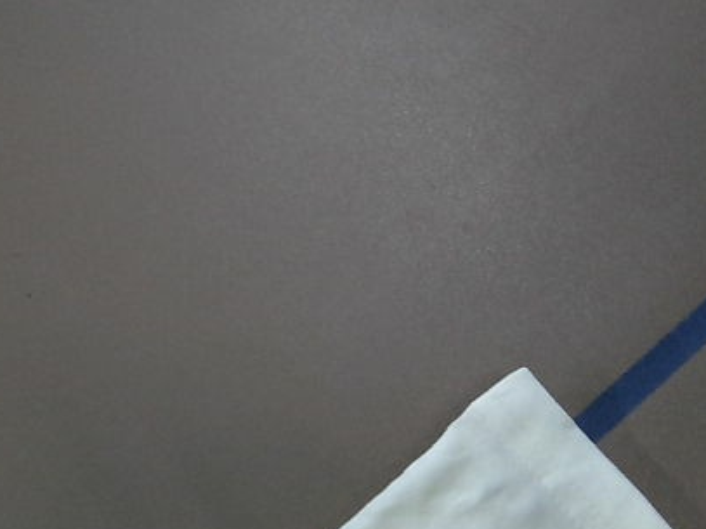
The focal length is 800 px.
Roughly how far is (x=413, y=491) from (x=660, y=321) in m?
0.093

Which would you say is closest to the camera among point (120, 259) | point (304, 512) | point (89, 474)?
point (304, 512)

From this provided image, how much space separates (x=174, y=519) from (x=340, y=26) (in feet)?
0.659

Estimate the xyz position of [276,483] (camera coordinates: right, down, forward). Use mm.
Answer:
(-26, 74, 268)

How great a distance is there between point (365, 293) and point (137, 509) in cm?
11.0

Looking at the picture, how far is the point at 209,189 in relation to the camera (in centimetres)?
32.1

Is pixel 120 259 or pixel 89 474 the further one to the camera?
pixel 120 259

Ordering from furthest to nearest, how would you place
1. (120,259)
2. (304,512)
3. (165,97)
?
(165,97)
(120,259)
(304,512)

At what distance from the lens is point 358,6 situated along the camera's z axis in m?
0.332

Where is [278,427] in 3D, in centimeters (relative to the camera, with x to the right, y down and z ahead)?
(-2.6, 5.6, 27.5)

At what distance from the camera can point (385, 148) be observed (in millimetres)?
303

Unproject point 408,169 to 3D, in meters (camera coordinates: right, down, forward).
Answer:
(0.020, -0.035, 0.296)

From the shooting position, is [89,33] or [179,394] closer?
[179,394]

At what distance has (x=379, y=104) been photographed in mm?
311

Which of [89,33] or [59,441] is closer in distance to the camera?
[59,441]

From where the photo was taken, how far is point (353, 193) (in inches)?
11.81

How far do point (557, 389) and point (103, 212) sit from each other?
196mm

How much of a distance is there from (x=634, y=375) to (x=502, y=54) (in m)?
0.130

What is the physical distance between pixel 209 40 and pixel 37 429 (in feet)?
0.573

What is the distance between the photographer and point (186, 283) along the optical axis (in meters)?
0.308

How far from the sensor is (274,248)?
301 millimetres

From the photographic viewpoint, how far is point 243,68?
339 millimetres

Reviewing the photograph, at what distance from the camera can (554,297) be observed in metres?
0.261
